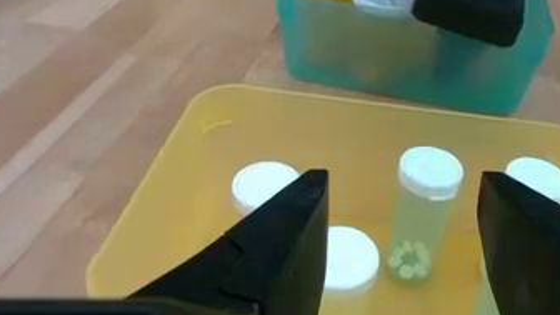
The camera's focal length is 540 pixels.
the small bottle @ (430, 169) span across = 22 millimeters.
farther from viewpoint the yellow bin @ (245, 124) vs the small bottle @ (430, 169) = The yellow bin.
